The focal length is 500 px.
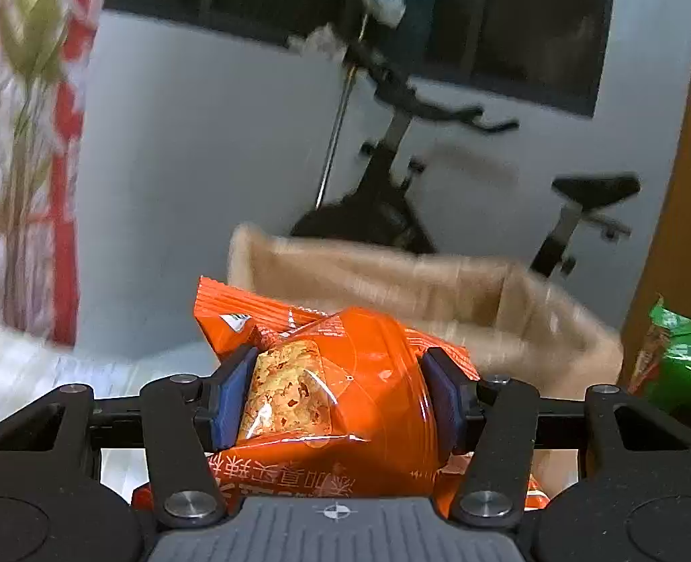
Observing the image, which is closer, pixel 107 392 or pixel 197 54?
pixel 107 392

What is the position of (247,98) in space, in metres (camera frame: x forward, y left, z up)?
(1.447, 0.300, 0.553)

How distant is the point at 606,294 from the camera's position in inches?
55.02

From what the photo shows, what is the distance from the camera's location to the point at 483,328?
0.532m

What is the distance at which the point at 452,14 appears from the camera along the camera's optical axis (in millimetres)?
1703

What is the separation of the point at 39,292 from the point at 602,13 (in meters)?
1.709

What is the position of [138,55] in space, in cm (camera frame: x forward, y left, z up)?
(108.4, 51.5, 55.0)

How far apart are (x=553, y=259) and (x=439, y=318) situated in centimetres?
86.2

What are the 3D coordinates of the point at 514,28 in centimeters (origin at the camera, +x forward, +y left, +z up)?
(153.7, -59.8, 87.3)

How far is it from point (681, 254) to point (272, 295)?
2.556 ft

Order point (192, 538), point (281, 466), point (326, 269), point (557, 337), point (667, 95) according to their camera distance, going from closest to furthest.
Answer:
1. point (192, 538)
2. point (281, 466)
3. point (557, 337)
4. point (326, 269)
5. point (667, 95)

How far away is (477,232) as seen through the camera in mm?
1624

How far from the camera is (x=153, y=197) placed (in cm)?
128.0

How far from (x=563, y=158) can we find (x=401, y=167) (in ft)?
1.672

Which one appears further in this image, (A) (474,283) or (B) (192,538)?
(A) (474,283)

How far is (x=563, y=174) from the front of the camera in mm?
1432

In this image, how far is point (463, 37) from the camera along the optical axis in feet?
5.499

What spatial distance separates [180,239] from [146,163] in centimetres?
26.8

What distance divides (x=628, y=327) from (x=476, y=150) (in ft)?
2.883

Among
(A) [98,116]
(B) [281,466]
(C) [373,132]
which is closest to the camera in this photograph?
(B) [281,466]

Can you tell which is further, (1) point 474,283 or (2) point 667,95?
(2) point 667,95

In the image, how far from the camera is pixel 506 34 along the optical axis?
156.1 cm

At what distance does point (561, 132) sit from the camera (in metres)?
1.414
